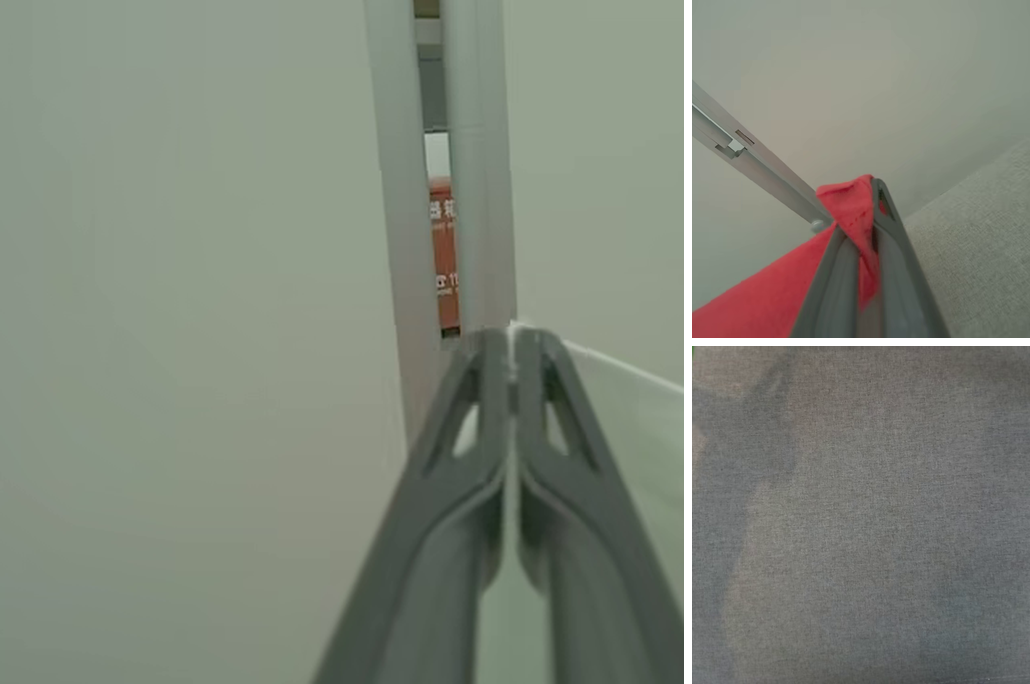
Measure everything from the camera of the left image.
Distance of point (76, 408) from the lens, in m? about 0.470 m
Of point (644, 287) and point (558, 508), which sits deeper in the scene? point (644, 287)
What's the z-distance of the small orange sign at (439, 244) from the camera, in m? about 0.500 m
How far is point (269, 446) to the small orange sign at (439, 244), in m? about 0.165 m
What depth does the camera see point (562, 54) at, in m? about 0.482 m
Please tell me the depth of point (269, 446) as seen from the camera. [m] about 0.499 m
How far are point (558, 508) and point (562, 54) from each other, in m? about 0.468 m
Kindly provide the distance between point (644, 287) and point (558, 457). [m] about 0.485 m
